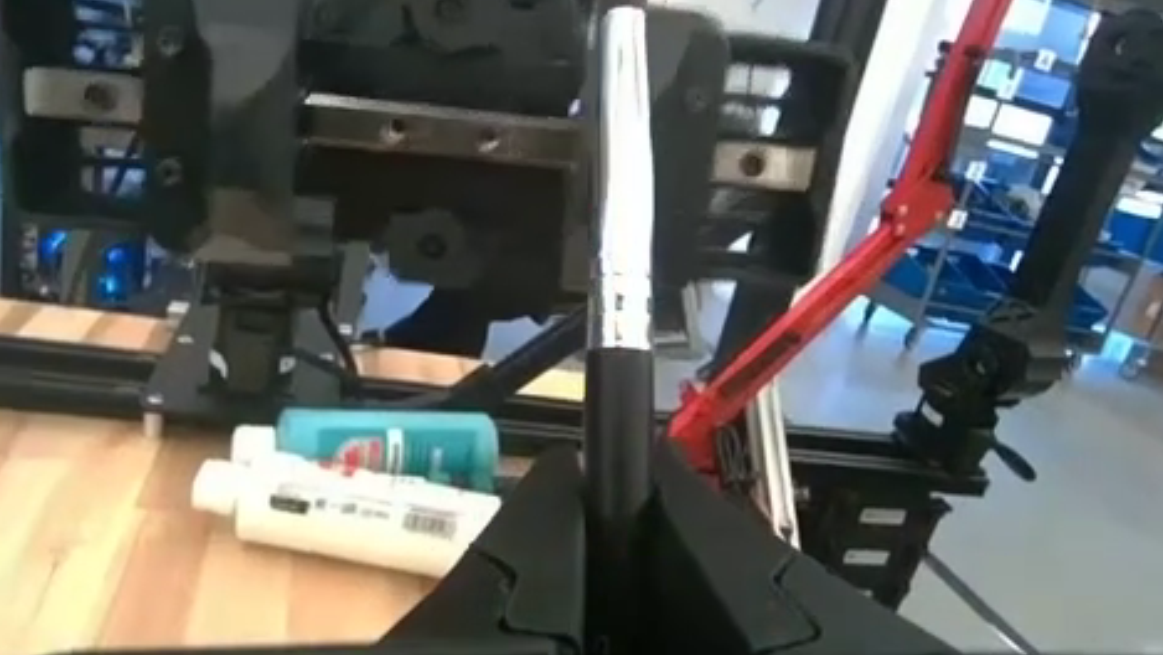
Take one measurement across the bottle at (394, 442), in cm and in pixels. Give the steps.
Actual size ≈ 14.2 cm
Opposite edges: (268, 426), (497, 455)
Apparent size = √((497 - 268)² + (455 - 426)²) = 231 px
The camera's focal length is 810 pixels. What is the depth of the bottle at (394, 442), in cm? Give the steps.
Depth = focal length × actual size / apparent size = 810 × 14.2 / 231 = 49.8 cm
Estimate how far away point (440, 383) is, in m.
0.683
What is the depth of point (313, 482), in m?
0.422
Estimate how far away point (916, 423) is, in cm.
75.0
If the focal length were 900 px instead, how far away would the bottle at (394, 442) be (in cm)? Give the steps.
Depth = focal length × actual size / apparent size = 900 × 14.2 / 231 = 55.3 cm
